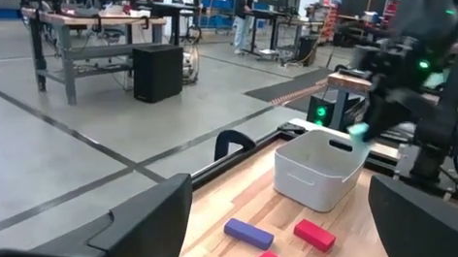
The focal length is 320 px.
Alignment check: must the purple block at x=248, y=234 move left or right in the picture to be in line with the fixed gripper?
right

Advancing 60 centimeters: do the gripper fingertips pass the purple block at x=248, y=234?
yep

